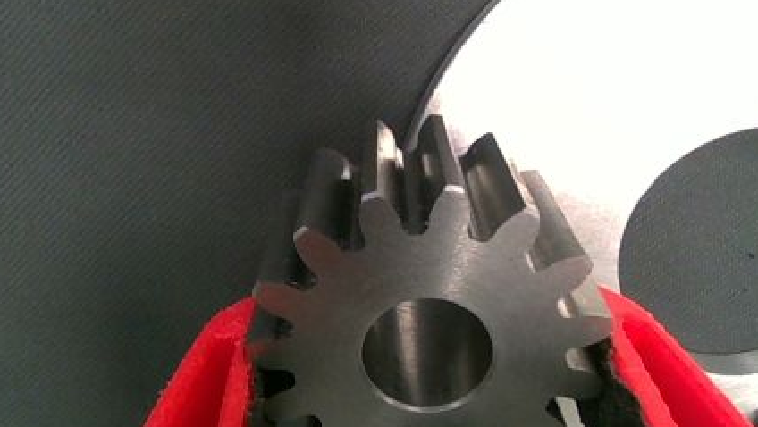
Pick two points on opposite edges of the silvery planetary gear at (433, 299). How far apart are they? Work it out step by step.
Actual size: about 4.1 cm
Endpoints: (256, 313), (596, 287)
Size in pixels = sqrt((596 - 256)^2 + (313 - 287)^2) = 341 px
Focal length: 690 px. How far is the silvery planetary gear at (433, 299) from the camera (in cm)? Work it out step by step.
Depth = focal length * actual size / size in pixels = 690 * 4.1 / 341 = 8.3 cm
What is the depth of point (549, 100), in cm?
12.3
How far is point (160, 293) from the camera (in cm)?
14.3
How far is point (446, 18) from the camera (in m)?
0.125
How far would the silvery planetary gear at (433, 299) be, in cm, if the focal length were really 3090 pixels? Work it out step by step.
Depth = focal length * actual size / size in pixels = 3090 * 4.1 / 341 = 37.2 cm
